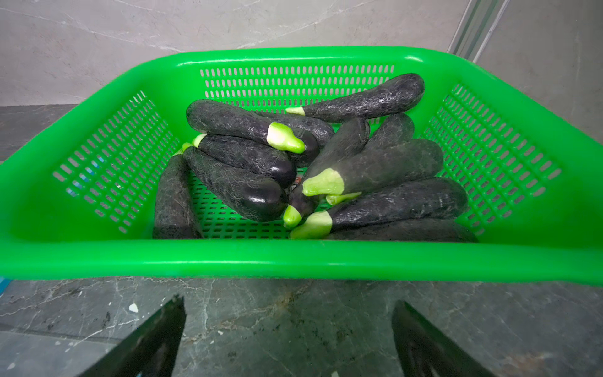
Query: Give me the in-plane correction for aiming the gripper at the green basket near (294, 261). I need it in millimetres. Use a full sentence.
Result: The sideways and vertical offset from the gripper's axis to the green basket near (294, 261) is 1 mm to the right and 22 mm up.
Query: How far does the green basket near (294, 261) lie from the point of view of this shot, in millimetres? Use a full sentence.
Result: From the look of it, the green basket near (294, 261) is 89 mm from the camera.
